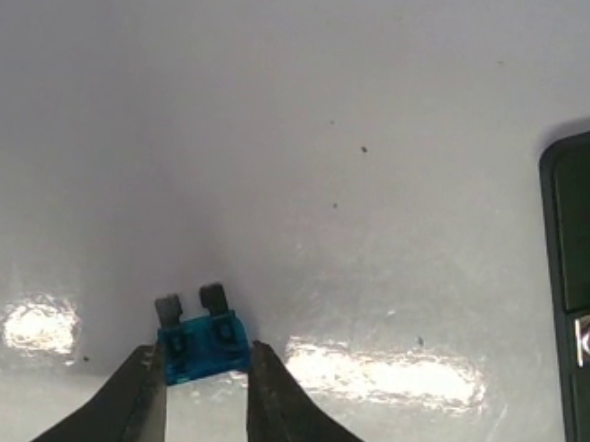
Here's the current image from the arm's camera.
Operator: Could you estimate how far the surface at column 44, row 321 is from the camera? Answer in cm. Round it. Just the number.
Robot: 14
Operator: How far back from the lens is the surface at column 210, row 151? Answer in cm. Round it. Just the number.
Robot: 14
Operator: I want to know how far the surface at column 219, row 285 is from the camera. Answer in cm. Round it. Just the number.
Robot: 14
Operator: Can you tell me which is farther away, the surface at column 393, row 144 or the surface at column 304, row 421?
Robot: surface at column 393, row 144
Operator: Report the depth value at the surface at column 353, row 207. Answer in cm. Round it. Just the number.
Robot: 14
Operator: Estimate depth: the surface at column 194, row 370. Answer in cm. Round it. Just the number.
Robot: 14
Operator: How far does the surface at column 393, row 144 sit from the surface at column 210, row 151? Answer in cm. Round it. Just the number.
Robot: 4
